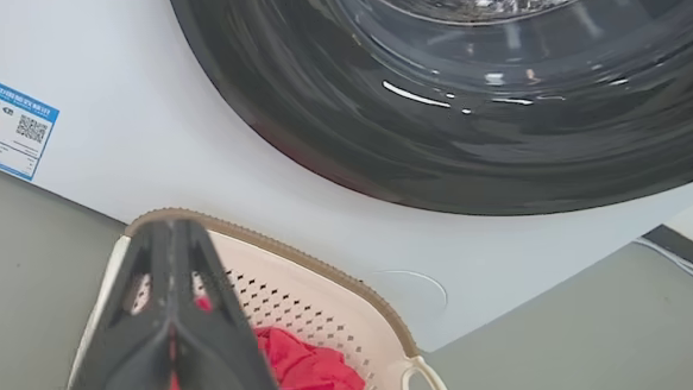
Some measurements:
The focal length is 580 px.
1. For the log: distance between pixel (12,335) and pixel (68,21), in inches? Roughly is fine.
Around 12 in
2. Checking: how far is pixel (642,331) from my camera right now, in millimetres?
Around 1259 mm
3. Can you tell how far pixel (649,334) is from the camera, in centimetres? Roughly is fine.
Around 127 cm
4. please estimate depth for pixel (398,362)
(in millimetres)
Around 598 mm
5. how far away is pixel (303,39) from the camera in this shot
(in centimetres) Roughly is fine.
Around 48 cm
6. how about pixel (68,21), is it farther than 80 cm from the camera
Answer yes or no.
No
